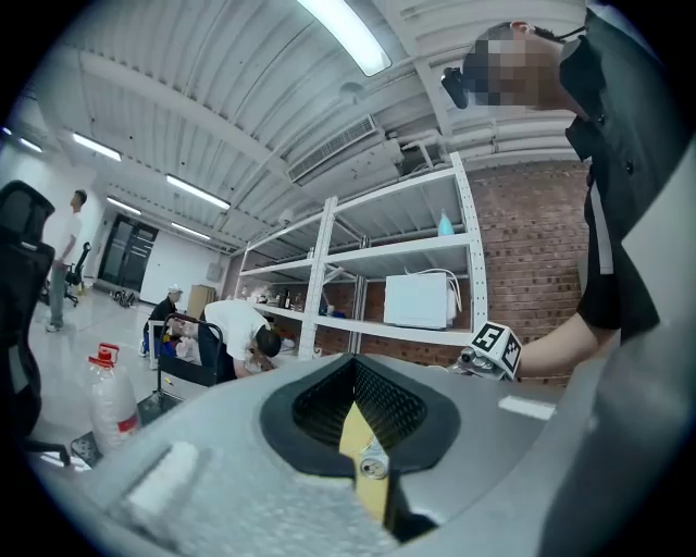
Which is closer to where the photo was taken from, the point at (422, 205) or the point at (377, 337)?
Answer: point at (422, 205)
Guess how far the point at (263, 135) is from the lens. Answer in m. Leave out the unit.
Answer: 1.48
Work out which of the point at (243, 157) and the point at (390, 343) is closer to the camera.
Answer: point at (390, 343)
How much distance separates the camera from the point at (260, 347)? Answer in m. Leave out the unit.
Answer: 0.94
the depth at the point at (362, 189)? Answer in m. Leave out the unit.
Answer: 1.87
